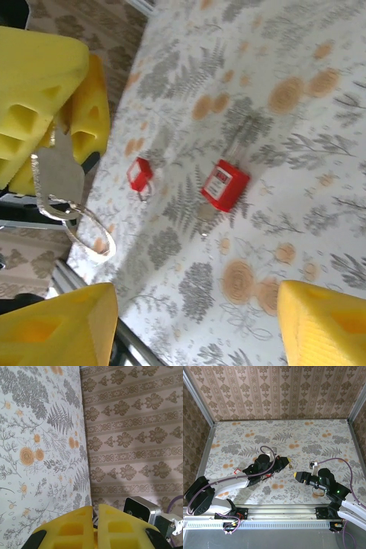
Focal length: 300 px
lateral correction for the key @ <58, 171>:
Left by 5cm
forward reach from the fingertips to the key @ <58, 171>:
2cm
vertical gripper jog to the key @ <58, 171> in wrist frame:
Up by 3cm
